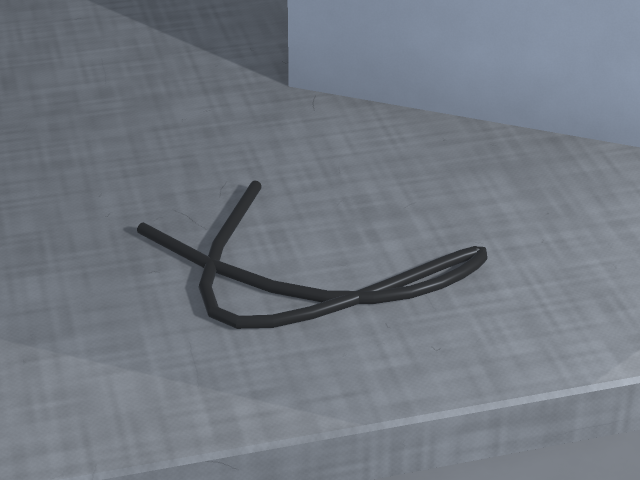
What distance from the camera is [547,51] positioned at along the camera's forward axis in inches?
29.20

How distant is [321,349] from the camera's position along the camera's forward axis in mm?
619

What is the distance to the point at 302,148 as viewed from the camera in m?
0.752

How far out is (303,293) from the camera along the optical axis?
64.4cm

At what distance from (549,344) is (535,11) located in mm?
192

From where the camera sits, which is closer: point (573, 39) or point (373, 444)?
point (373, 444)

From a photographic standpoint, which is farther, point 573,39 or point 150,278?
point 573,39

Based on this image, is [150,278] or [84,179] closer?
[150,278]

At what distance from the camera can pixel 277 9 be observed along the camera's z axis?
88.4 centimetres

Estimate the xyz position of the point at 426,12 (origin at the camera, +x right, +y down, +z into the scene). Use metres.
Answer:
(0.054, -0.115, 0.753)

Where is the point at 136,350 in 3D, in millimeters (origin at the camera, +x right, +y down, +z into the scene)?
(-76, 46, 618)

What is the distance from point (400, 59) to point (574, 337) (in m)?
0.210

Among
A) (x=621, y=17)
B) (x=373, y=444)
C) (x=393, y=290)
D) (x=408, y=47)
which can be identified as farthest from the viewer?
(x=408, y=47)

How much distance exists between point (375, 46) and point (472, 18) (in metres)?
0.056

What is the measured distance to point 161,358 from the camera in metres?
0.614

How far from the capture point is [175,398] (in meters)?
0.593

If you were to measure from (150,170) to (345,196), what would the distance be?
3.89 inches

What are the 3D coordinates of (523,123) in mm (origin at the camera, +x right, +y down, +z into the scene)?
(105, -60, 769)

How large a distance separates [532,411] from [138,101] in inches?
11.90

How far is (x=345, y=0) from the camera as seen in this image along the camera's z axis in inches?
30.12

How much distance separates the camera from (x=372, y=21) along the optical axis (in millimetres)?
766

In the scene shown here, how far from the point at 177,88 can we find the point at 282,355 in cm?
23.7

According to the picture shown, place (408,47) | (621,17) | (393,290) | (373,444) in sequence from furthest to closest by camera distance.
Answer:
(408,47)
(621,17)
(393,290)
(373,444)
